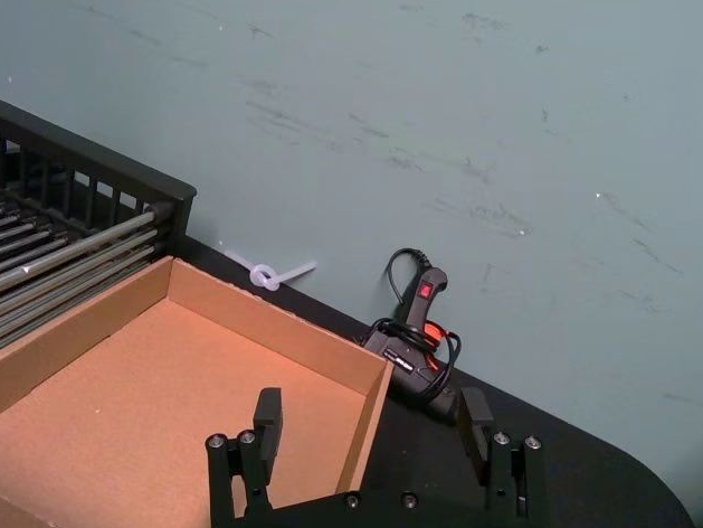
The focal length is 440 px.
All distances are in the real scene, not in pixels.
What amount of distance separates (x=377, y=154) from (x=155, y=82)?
0.23 m

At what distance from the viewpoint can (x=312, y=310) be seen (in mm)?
436

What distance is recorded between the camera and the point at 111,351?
0.30 m

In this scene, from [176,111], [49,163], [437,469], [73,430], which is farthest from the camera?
[176,111]

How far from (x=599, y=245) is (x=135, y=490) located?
0.36 meters

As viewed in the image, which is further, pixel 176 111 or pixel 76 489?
pixel 176 111

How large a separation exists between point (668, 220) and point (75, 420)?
1.404 ft

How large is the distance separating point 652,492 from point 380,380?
0.878ft

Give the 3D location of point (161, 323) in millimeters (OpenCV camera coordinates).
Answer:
(-150, 47, 347)

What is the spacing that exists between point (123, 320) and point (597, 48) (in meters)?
0.39

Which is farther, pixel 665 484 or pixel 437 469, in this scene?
pixel 665 484

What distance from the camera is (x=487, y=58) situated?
33.2 cm

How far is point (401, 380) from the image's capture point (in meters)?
0.35

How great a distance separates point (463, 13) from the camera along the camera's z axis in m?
0.33

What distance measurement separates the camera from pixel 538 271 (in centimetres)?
37.5

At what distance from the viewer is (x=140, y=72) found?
0.43 m

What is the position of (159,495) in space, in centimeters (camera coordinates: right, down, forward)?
(-10.3, 12.4, 23.4)

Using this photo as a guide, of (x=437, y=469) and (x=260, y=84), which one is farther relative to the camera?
(x=260, y=84)

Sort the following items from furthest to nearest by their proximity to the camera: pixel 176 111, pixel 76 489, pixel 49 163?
pixel 176 111 > pixel 49 163 > pixel 76 489

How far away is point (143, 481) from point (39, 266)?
130 mm

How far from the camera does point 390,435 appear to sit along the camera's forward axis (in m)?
0.33

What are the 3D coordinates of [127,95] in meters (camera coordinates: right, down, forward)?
(-0.227, -0.171, 0.447)

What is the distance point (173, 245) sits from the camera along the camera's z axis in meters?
0.37
